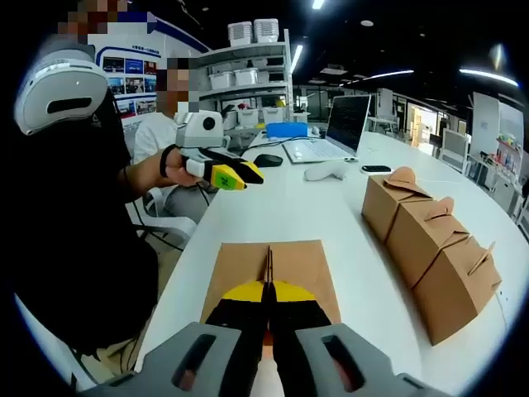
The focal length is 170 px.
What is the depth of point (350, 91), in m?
4.63
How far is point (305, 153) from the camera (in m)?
0.66
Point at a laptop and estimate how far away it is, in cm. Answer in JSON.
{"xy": [350, 109], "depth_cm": 59.4}
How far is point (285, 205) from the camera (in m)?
0.36
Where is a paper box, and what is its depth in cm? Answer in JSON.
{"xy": [386, 192], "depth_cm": 22.3}
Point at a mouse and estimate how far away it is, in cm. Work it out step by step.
Position in the image: (265, 160)
Edge pixels: (254, 160), (282, 160)
Apparent size = 282 - 254 = 28 px
Actual size ~ 9.5 cm
Depth = focal length * actual size / apparent size = 170 * 9.5 / 28 = 57.7 cm
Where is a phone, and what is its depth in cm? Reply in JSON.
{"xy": [372, 169], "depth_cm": 48.3}
